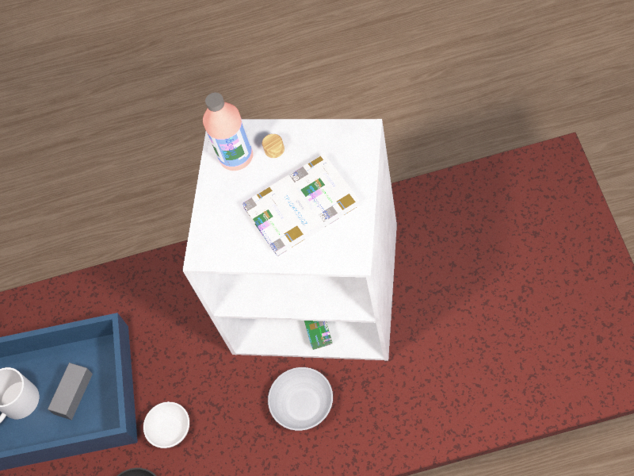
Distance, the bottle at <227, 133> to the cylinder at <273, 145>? 0.11 m.
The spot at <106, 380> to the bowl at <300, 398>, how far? 0.42 m.
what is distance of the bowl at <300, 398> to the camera 2.03 m.
